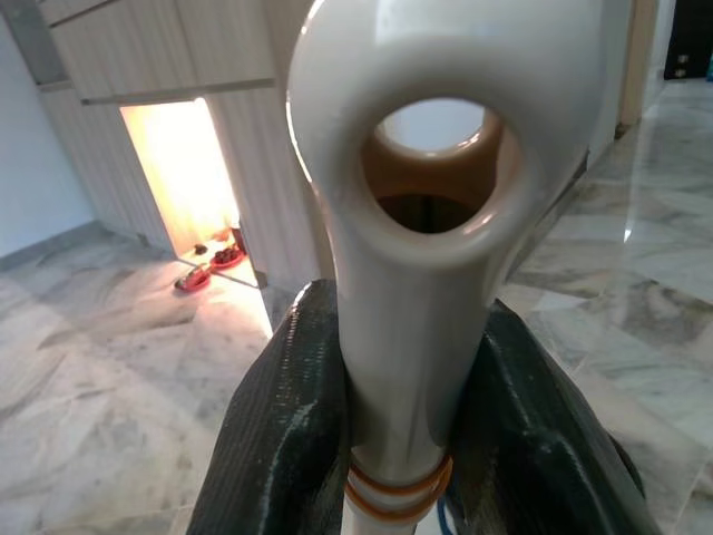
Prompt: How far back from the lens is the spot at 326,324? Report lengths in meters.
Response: The spot at 326,324 sits about 0.073m away.

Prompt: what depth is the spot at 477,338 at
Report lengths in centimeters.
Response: Maybe 6.5cm.

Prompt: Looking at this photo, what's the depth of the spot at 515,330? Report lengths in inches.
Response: Depth: 2.9in.

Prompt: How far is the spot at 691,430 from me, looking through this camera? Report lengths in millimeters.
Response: Maybe 948mm.

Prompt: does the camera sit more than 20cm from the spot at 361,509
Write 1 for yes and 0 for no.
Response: 0

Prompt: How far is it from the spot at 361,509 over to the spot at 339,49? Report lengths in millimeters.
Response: approx 80mm

